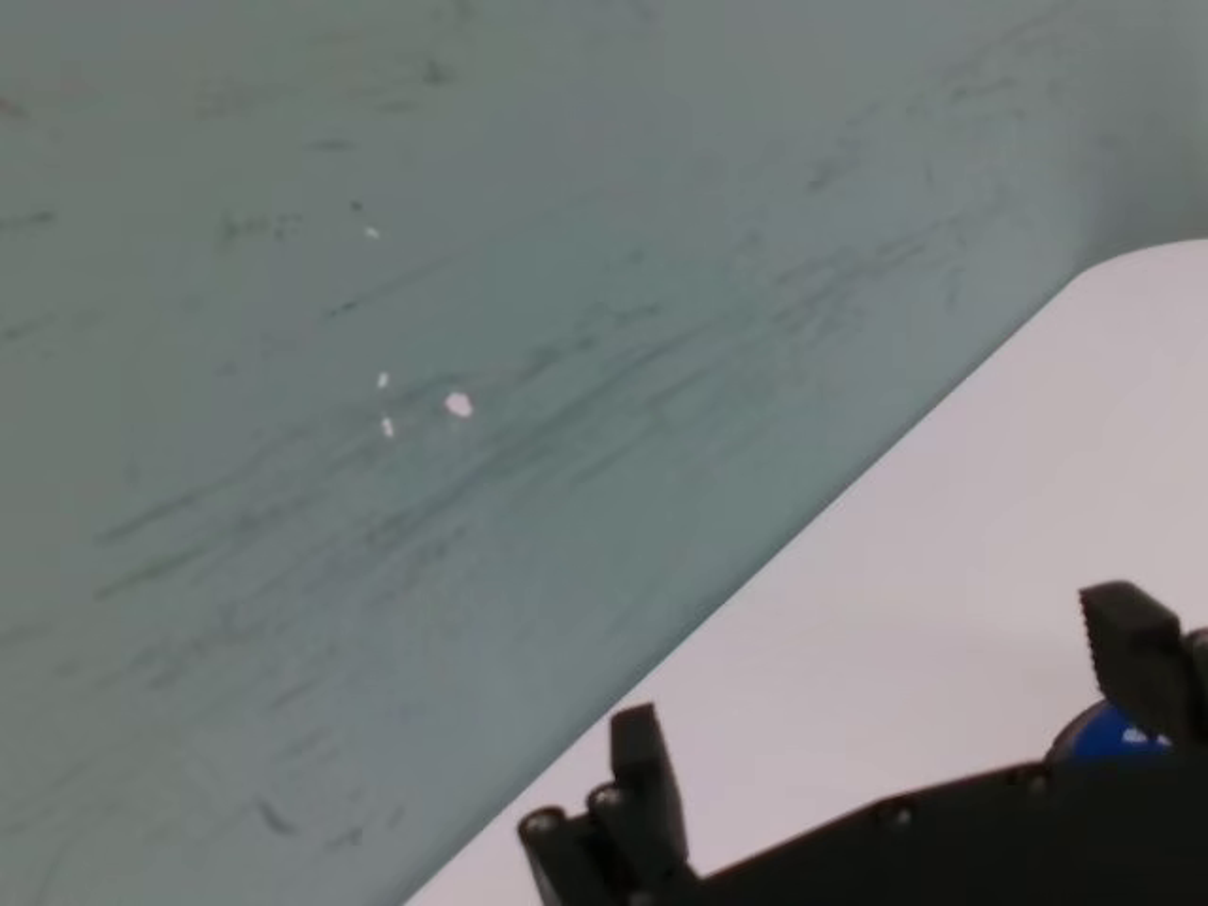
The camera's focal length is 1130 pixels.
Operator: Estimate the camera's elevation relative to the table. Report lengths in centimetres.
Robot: 22.1 cm
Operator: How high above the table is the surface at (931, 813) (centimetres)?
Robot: 12.2 cm
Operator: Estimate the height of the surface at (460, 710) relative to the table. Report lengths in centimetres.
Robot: 3.6 cm
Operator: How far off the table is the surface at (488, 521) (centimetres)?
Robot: 8.5 cm
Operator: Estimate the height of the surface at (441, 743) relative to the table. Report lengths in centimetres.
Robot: 3.0 cm
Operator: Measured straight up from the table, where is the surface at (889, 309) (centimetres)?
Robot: 5.7 cm
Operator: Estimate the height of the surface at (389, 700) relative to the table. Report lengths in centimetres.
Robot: 5.4 cm
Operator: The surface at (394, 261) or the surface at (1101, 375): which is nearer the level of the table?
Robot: the surface at (1101, 375)
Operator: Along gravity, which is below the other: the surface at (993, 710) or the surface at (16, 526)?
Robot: the surface at (993, 710)
